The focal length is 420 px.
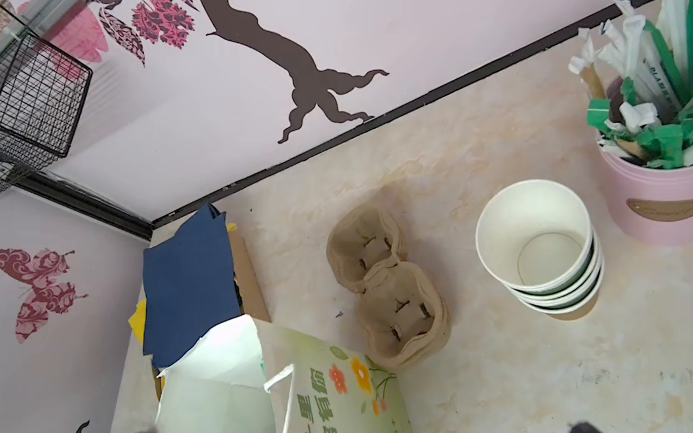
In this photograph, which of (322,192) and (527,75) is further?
(322,192)

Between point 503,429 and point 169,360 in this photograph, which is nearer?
point 503,429

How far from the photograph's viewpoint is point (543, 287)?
0.312m

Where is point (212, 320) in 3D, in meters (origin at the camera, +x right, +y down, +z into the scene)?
(-0.220, 0.159, 0.692)

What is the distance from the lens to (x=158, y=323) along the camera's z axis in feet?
2.470

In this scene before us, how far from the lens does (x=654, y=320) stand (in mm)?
399

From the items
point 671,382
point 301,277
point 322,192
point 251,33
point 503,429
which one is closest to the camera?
point 671,382

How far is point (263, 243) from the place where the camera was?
768mm

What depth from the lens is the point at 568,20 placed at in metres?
0.599

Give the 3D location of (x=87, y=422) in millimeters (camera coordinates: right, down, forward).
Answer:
(-514, 383, 852)

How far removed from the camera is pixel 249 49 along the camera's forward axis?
65.0 centimetres

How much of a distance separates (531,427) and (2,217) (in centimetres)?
96.0

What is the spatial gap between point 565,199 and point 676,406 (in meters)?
0.215

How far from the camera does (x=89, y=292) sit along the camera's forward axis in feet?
3.010

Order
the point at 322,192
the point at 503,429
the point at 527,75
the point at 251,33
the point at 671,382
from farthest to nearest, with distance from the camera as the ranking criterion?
the point at 322,192
the point at 251,33
the point at 527,75
the point at 503,429
the point at 671,382

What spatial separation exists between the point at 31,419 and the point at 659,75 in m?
1.044

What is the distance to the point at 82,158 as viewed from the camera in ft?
2.790

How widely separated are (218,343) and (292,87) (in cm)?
46.8

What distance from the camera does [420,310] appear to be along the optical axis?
511 mm

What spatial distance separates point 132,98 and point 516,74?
0.628 m

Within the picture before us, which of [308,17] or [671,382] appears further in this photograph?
[308,17]

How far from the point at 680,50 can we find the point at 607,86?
62 millimetres

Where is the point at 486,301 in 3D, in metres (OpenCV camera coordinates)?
(0.169, 0.095, 0.499)
